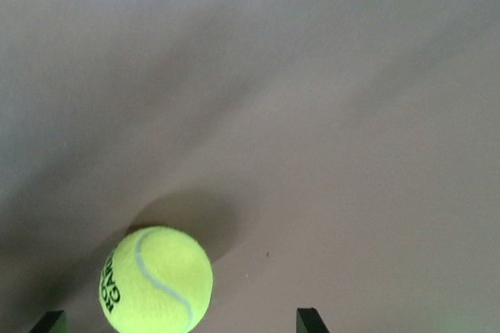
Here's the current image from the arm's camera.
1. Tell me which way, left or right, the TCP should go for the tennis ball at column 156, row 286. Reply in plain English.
Left, judging by the image.
